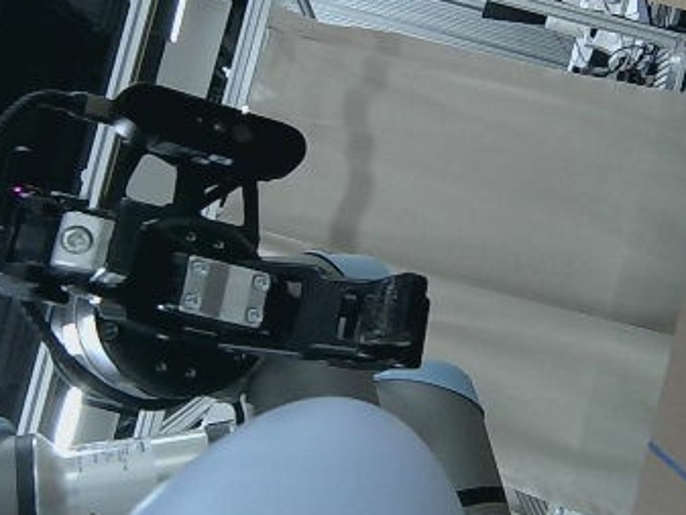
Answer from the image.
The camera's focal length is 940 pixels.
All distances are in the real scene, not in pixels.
point (277,479) distance from point (233,379): 0.26 m
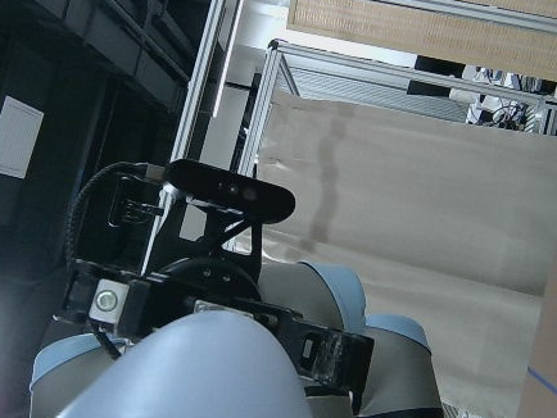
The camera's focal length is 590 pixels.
point (524,266) distance from point (297,105): 0.91 m
